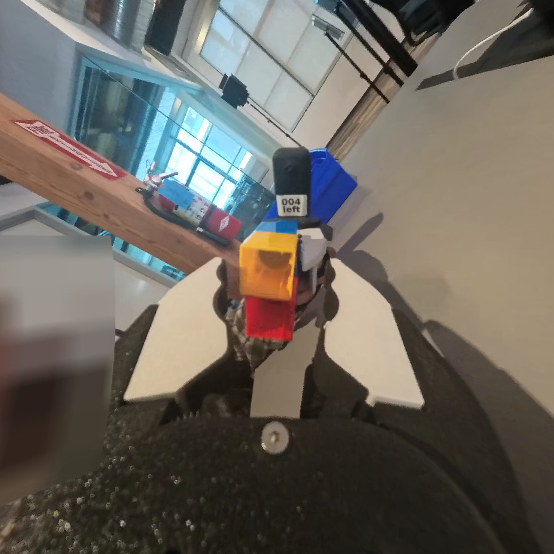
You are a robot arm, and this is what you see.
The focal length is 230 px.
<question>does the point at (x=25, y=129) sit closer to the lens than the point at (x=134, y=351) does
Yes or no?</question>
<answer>No.</answer>
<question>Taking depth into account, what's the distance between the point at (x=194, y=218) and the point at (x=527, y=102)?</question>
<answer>Somewhere around 32.6 inches.</answer>
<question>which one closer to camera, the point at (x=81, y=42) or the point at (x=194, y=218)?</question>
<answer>The point at (x=194, y=218) is nearer the lens.</answer>
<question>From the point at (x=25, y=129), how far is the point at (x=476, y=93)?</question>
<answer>Roughly 45.8 inches.</answer>
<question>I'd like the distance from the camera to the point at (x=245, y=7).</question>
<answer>145.6 inches from the camera.</answer>
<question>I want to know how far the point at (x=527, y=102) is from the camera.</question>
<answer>Roughly 9.6 inches.</answer>
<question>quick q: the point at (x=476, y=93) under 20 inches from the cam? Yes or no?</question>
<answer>Yes.</answer>
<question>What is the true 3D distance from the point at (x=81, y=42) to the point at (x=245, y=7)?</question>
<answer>134.8 inches or so.</answer>
